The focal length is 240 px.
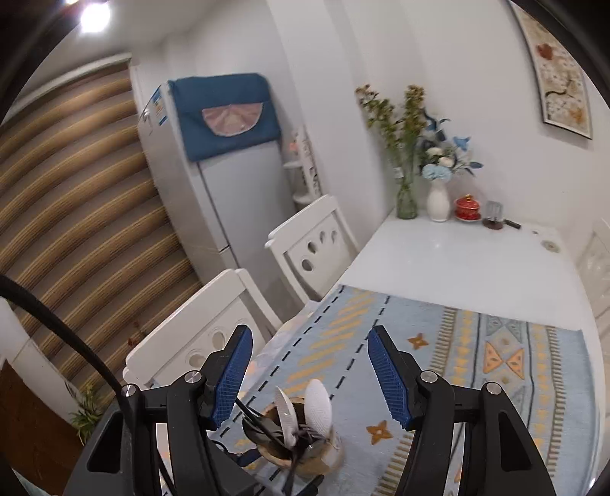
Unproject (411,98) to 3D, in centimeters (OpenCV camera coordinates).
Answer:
(36.1, -58.5, 58.1)

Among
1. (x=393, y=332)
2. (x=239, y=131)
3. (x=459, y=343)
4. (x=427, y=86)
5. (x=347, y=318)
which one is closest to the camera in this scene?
(x=459, y=343)

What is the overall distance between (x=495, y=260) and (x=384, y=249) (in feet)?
1.228

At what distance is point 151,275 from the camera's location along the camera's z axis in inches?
50.24

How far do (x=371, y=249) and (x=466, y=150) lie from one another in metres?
0.526

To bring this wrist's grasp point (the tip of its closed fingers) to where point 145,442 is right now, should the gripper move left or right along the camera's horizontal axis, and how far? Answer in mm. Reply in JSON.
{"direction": "left", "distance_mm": 59}

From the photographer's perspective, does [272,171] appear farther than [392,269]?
Yes

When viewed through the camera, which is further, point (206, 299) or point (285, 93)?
point (285, 93)

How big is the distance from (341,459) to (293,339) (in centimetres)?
28.0

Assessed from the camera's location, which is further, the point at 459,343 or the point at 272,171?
the point at 272,171

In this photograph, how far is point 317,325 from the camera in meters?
0.521

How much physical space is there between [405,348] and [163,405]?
44.0cm

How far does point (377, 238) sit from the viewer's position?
80.8cm

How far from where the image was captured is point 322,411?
0.188m

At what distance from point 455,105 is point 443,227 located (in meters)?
0.486

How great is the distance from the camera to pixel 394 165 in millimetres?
799

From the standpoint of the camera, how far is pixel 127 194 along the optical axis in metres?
1.072

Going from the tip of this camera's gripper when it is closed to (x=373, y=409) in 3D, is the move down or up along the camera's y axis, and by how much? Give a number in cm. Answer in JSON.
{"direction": "down", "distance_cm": 19.0}

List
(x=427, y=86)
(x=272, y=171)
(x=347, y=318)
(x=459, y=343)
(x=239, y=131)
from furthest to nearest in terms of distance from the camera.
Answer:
1. (x=272, y=171)
2. (x=239, y=131)
3. (x=427, y=86)
4. (x=347, y=318)
5. (x=459, y=343)

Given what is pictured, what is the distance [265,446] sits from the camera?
0.208 metres

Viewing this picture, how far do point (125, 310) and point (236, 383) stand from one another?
1.533m

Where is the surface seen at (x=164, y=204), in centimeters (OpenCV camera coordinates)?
(-84.9, -39.5, 118.7)

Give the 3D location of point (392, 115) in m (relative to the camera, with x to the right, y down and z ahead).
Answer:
(0.344, -0.614, 0.739)

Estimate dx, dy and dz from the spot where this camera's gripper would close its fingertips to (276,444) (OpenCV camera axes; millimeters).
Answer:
(-34, 155, 77)

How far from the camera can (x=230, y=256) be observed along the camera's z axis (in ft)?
3.457

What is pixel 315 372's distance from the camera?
414mm

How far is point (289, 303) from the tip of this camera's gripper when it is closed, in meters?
1.254
